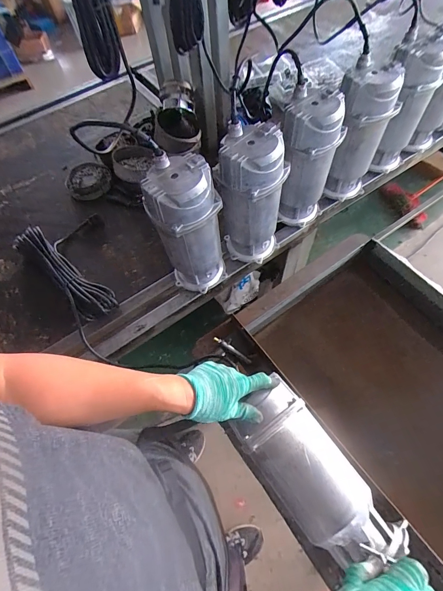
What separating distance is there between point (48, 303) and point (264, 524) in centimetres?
112.9

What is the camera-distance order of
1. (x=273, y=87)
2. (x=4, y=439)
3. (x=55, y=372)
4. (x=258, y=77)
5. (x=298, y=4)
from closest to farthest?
(x=4, y=439), (x=55, y=372), (x=258, y=77), (x=273, y=87), (x=298, y=4)

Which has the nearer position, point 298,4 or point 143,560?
point 143,560

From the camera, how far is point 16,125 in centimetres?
119.8

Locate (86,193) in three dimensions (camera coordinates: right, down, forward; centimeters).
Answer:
(-44.5, -33.4, 100.7)

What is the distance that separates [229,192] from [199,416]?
0.410 metres

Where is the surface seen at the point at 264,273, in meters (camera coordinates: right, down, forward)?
(0.149, -0.075, 1.053)

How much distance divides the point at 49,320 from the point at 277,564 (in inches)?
46.78

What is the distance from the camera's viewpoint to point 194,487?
429 mm

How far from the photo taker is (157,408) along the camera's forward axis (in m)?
0.426

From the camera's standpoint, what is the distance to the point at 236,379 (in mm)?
481

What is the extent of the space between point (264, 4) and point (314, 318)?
4.608 ft

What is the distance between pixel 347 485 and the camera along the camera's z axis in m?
0.458

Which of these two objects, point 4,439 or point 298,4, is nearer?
point 4,439

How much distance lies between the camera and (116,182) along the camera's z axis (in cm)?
96.5

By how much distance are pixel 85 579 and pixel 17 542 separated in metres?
0.061

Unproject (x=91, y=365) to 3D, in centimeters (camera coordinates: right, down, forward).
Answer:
(-18.0, 9.7, 42.3)

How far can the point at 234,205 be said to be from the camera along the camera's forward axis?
62.2cm

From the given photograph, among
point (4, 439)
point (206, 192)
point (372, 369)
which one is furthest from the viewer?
point (372, 369)

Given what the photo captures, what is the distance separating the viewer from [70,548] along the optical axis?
22.2 cm

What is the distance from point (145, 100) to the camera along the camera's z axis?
1.238 m

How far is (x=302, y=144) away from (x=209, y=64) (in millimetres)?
379

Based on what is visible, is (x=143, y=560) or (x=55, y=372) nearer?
(x=143, y=560)
